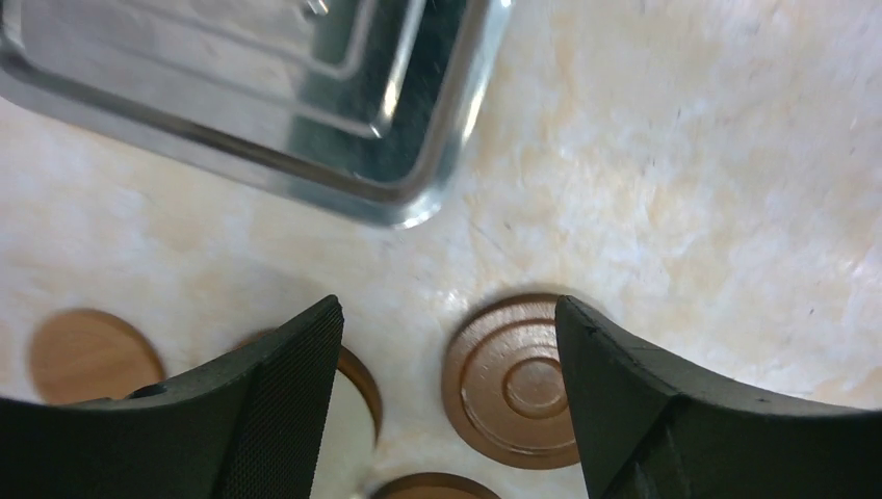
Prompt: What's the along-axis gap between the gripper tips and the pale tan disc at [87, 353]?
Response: About 0.05 m.

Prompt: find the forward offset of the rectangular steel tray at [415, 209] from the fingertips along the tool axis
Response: About 0.09 m.

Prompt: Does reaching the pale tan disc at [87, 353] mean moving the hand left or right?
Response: Left.

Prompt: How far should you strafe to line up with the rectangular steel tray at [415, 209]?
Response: Left: 0.02 m.

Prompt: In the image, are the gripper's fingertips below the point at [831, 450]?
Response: No.

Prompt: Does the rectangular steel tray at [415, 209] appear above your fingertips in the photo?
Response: Yes.

